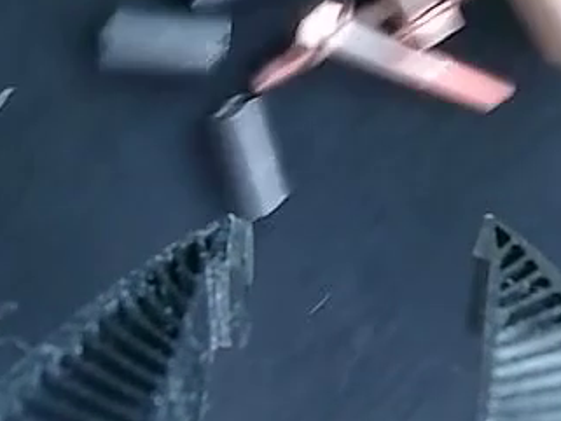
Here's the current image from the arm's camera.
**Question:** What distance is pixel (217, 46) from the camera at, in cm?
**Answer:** Along the camera's viewing axis, pixel (217, 46) is 23.3 centimetres out.

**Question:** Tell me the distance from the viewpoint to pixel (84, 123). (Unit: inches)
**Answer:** Pixel (84, 123) sits 9.9 inches from the camera.

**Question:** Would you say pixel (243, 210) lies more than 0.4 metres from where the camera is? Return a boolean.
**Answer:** False

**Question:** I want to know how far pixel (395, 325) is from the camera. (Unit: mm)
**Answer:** Seen from the camera, pixel (395, 325) lies at a depth of 280 millimetres.

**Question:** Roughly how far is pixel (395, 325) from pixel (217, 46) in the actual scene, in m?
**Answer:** distance from pixel (395, 325) to pixel (217, 46) is roughly 0.117 metres

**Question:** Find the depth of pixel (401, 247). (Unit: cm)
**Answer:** Pixel (401, 247) has a depth from the camera of 27.1 centimetres.

